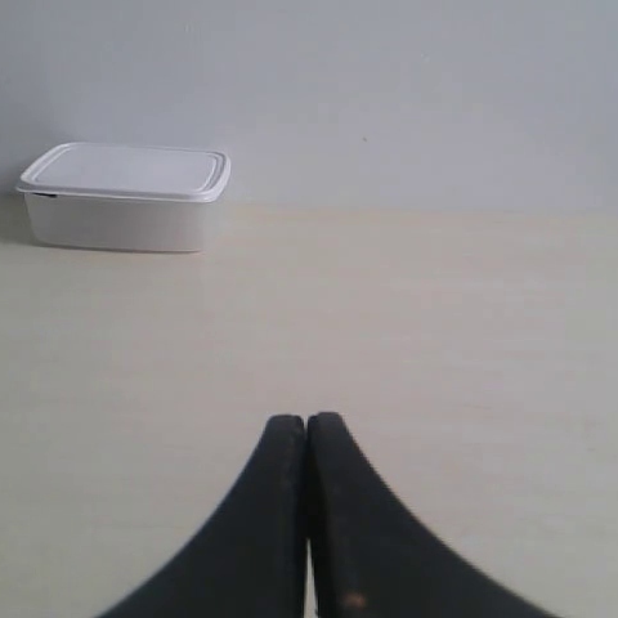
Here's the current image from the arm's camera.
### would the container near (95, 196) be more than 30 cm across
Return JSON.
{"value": false}

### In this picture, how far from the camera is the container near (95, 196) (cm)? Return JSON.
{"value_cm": 57}

